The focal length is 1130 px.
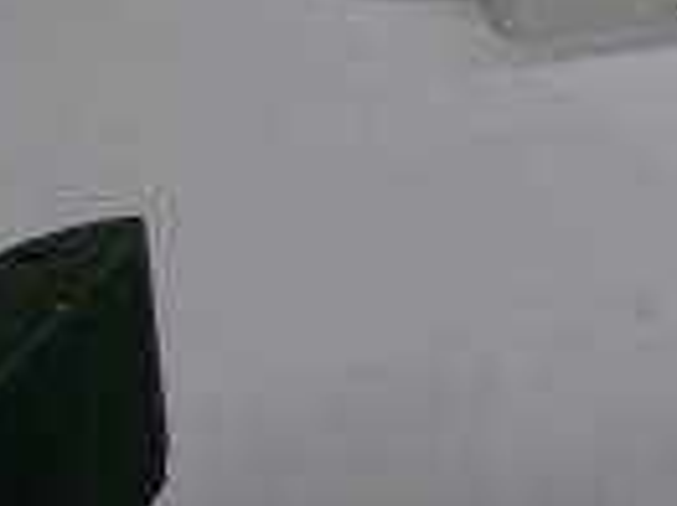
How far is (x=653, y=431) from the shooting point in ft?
0.550

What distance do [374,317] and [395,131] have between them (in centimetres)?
4.2

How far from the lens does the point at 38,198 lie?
20.1 centimetres

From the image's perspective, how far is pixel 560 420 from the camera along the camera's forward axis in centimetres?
16.9

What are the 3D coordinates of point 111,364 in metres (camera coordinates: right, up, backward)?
(-0.018, -0.009, -0.094)

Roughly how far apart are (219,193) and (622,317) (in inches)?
2.85

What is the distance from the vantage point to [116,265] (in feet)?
0.312

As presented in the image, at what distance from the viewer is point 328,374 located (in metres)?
0.176

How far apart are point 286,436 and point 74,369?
0.084m

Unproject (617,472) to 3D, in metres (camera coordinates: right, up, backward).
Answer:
(0.042, -0.033, -0.163)

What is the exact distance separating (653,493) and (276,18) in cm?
12.1

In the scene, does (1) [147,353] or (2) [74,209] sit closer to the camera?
(1) [147,353]

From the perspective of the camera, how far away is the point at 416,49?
0.222m

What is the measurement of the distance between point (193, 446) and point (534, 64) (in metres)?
0.101

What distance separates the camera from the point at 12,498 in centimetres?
8.1

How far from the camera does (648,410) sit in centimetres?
17.0

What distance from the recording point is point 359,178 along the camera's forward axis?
0.201 metres

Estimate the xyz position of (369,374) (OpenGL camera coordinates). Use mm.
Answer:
(6, -19, -176)

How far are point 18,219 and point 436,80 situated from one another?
7.9 centimetres
